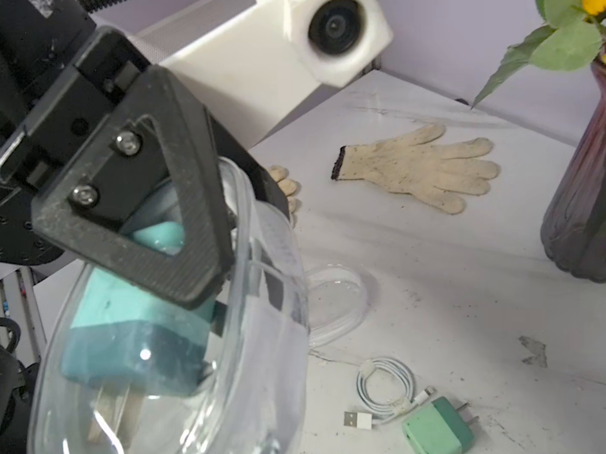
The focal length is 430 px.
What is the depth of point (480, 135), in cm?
63.8
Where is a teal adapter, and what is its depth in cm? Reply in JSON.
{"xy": [128, 338], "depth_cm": 11.7}
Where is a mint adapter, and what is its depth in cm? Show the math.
Pixel: (436, 433)
Edges: (413, 449), (462, 416)
Span in pixels = √((462 − 413)² + (449 − 416)²) = 59 px
Actual span ≈ 5.0 cm
Distance from the camera = focal length × actual span / span in pixels = 430 × 5.0 / 59 = 36.4 cm
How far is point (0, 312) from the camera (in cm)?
65.5
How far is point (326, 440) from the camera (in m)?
0.42
